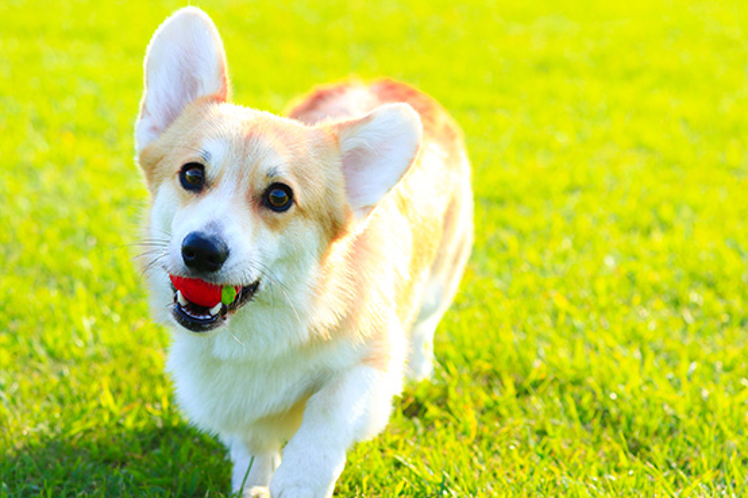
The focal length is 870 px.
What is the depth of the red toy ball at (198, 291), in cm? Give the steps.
Edges: (170, 281), (221, 299)
True size ≈ 17.9 cm
Size in pixels = √((221 − 170)² + (299 − 281)²) = 54 px
Distance = focal length × true size / size in pixels = 870 × 17.9 / 54 = 288.4 cm
